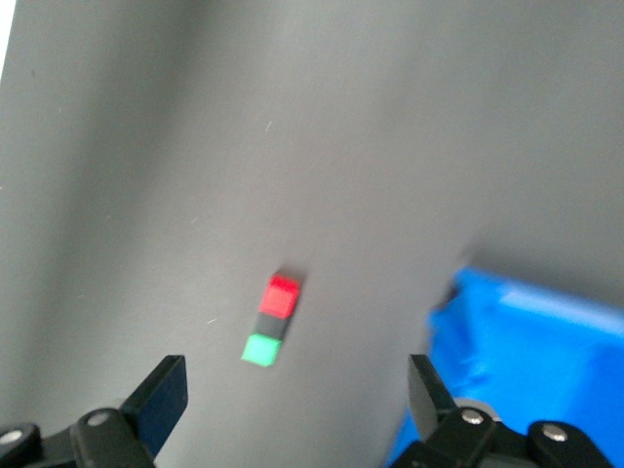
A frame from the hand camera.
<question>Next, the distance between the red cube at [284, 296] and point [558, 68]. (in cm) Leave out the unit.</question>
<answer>42.2</answer>
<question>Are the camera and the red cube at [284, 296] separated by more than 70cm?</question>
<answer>No</answer>
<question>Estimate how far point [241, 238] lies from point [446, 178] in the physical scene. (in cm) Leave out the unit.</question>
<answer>26.3</answer>
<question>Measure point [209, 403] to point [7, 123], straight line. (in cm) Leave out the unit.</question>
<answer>43.0</answer>
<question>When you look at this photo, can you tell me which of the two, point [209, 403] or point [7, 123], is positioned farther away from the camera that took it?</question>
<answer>point [209, 403]</answer>
